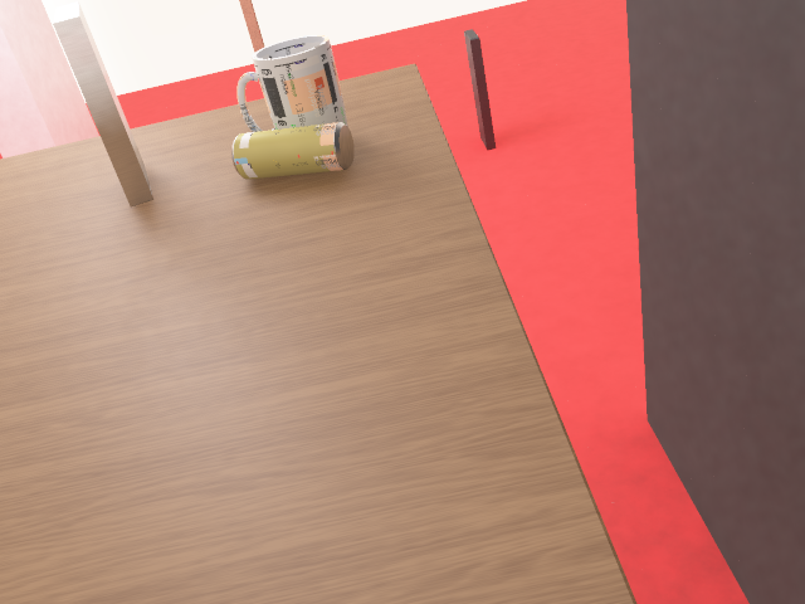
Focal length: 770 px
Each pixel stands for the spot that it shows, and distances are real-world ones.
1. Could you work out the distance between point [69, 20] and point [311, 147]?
around 28.3 cm
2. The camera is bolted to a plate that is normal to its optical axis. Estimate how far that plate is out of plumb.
around 31 deg
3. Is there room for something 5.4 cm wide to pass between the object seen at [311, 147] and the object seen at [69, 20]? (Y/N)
Y
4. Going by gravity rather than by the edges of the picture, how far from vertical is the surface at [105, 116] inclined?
around 0 deg
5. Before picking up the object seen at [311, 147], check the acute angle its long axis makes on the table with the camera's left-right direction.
around 14 deg
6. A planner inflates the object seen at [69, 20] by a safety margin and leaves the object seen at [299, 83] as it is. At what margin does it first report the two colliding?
around 13.2 cm
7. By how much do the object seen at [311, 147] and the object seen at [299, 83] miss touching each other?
around 0.8 cm
